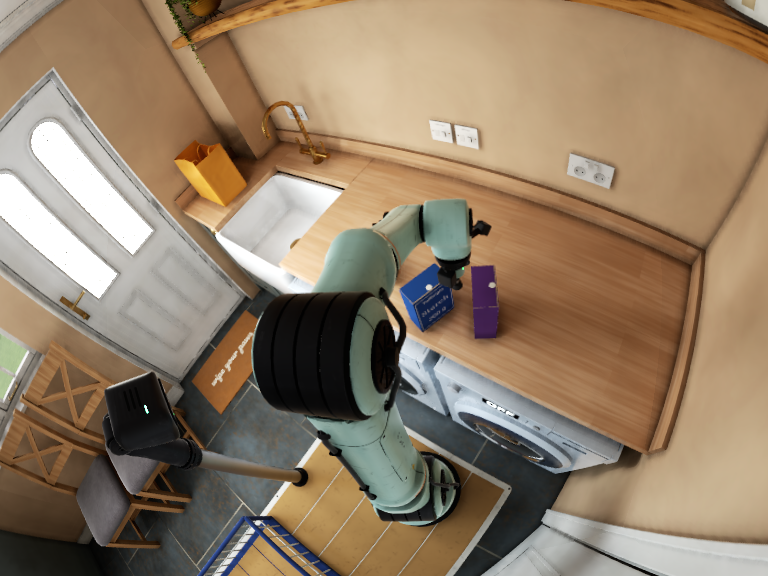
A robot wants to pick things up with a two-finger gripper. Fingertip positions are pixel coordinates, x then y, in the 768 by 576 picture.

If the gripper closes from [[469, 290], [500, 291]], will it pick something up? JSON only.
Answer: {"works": true}

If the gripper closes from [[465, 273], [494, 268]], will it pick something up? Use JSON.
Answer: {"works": false, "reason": "off_balance"}

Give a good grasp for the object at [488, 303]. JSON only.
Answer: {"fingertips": [[468, 293], [500, 292]]}

